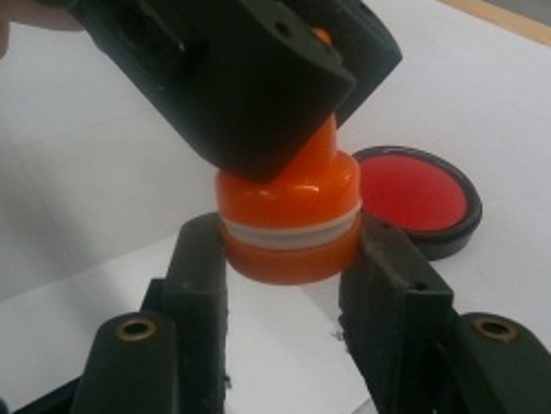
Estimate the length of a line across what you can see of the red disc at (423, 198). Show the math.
Actual size ≈ 6.7 cm
Edges: (362, 151), (471, 235)
Size in pixels = √((471 − 362)² + (235 − 151)²) = 138 px
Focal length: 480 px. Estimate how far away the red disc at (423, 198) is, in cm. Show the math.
Depth = focal length × actual size / size in pixels = 480 × 6.7 / 138 = 23.3 cm
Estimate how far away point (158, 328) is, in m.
0.069
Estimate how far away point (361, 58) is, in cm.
8.5
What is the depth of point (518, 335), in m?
0.070
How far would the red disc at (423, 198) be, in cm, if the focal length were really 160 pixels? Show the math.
Depth = focal length × actual size / size in pixels = 160 × 6.7 / 138 = 7.8 cm
